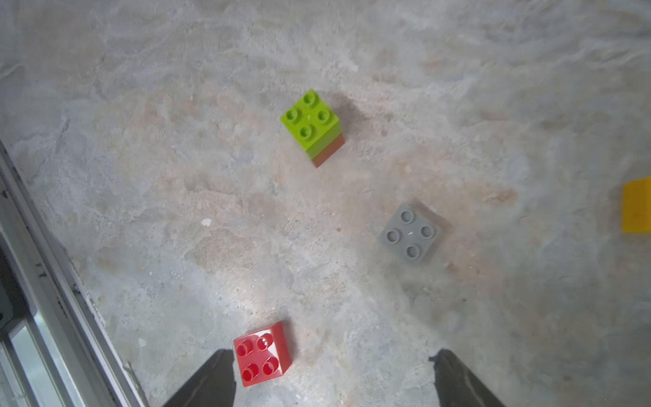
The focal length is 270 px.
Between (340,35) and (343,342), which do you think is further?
(340,35)

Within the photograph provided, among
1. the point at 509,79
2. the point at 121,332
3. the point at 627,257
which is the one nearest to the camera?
the point at 627,257

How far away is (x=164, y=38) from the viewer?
287mm

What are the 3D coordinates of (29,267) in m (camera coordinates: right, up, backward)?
(-0.292, -0.059, -0.267)

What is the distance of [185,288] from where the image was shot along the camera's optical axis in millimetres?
232

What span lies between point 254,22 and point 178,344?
286mm

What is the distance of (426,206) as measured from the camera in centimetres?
20.5

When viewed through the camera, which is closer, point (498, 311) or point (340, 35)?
point (498, 311)

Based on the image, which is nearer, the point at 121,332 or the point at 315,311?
the point at 315,311

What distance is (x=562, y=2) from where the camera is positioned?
8.34 inches

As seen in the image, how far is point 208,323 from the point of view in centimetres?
22.2

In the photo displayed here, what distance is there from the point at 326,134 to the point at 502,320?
6.88 inches

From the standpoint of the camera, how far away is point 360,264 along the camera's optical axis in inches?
8.14

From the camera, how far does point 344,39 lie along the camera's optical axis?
245 millimetres

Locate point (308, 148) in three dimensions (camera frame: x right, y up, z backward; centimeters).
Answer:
(-1.2, 3.6, -19.2)

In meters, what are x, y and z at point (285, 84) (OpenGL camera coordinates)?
(-0.037, 0.101, -0.248)

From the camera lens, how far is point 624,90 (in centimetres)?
19.2

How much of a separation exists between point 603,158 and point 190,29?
14.90 inches

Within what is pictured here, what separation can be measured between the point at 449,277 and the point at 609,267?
0.104m

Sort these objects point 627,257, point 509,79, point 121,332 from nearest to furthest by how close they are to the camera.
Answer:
point 627,257, point 509,79, point 121,332

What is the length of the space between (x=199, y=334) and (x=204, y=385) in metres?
0.177

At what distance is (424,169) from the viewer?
0.690 ft

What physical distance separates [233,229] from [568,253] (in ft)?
0.836
